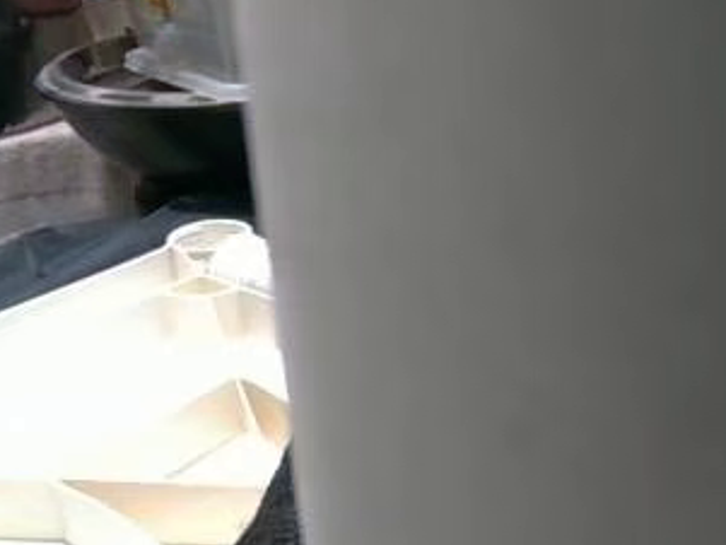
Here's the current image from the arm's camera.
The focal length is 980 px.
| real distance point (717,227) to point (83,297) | 568 mm. |
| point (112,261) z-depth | 701 mm. |
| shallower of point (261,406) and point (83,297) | Point (261,406). |
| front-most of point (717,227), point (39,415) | Point (717,227). |
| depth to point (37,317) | 566 mm. |
